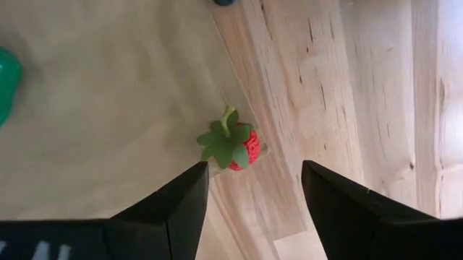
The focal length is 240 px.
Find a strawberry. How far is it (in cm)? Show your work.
Location: (230, 143)
Edge pixels: (216, 159), (249, 124)
Size in pixels = √((249 − 216)² + (159 − 124)²) = 48 px
Physical size ≈ 3.1 cm
Depth = focal length × physical size / size in pixels = 240 × 3.1 / 48 = 15.5 cm
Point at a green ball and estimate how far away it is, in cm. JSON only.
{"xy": [10, 65], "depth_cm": 12.7}
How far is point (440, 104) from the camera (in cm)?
17.5
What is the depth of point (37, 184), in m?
0.175
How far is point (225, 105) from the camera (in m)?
0.163
